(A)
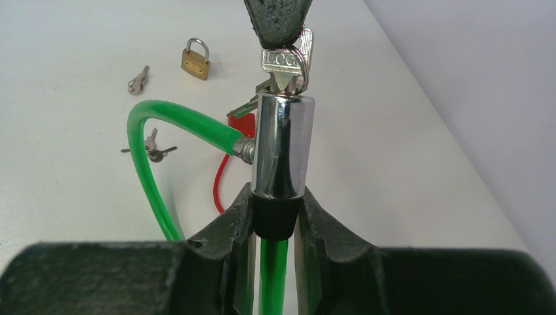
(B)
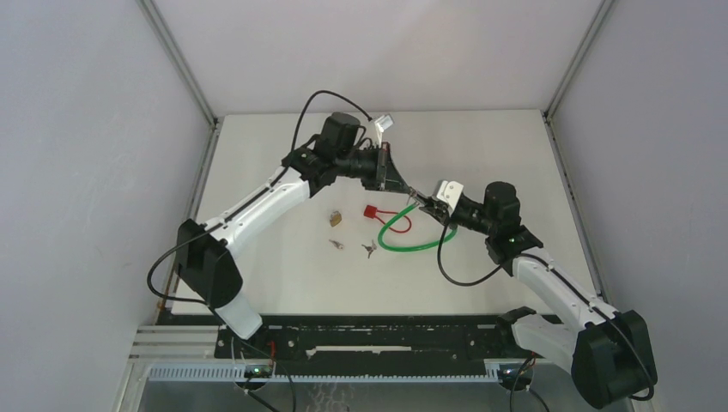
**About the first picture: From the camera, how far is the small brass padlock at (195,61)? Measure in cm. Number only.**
36.4

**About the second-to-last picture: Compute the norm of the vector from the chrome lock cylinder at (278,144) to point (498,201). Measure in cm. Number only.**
57.7

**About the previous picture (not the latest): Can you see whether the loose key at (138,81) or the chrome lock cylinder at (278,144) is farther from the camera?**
loose key

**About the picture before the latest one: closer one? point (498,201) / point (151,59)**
point (151,59)

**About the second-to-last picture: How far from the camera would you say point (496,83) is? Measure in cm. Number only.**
47.5

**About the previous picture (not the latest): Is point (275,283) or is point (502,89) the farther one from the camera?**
point (502,89)

